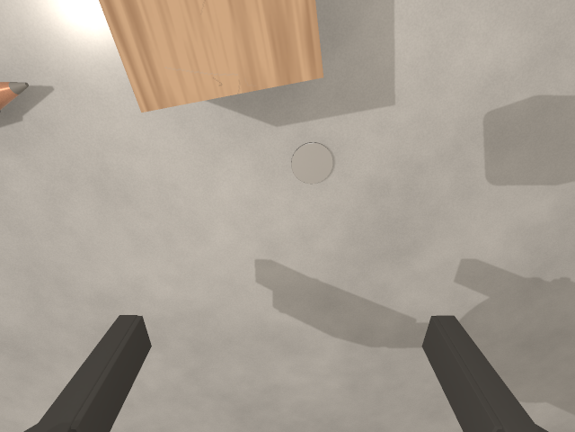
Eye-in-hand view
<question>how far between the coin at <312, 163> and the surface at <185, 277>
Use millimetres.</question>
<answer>Roughly 101 mm.</answer>
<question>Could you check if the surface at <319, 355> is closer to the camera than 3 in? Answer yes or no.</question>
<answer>No.</answer>
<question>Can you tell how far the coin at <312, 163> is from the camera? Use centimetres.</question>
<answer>Roughly 14.1 cm.</answer>
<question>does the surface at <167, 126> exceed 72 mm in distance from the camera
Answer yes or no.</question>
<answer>Yes.</answer>
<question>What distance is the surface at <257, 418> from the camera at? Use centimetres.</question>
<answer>Roughly 23.8 cm.</answer>
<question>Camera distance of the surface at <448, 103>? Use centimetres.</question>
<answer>Roughly 13.2 cm.</answer>
